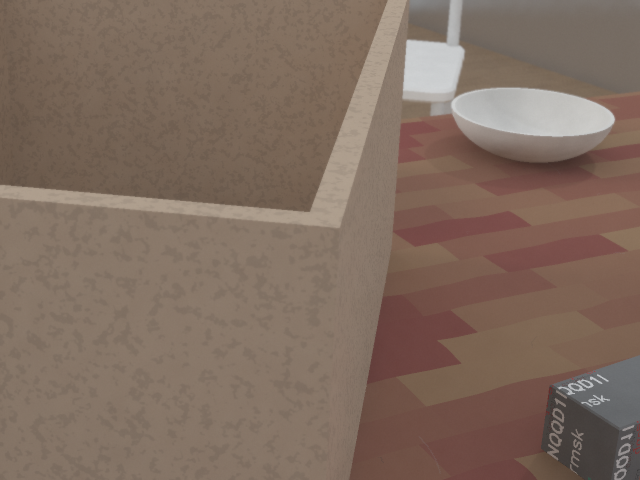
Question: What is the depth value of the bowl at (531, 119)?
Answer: roughly 40.0 inches

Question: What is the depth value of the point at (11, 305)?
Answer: roughly 15.3 inches

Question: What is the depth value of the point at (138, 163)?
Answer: roughly 30.1 inches

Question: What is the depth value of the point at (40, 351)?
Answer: roughly 15.5 inches

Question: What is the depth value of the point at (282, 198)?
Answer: roughly 30.0 inches

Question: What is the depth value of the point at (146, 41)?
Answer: roughly 28.8 inches

